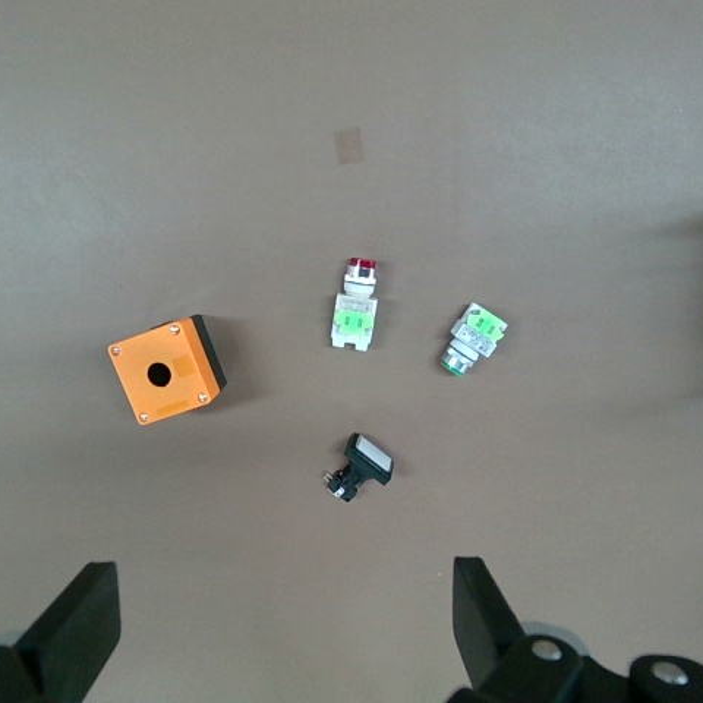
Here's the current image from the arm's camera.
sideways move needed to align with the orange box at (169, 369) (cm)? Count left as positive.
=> 12.9
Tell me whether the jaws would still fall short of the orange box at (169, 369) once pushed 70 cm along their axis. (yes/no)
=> No.
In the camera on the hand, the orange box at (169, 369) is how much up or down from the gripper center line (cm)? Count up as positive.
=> 2.1
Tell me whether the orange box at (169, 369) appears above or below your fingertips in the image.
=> Above.
